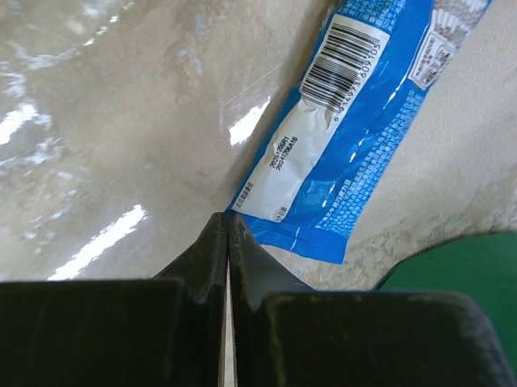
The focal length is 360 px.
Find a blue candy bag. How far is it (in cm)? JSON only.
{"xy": [412, 6], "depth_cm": 12.6}
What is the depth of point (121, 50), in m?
0.14
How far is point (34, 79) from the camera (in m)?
0.14
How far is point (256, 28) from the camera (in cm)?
14.1
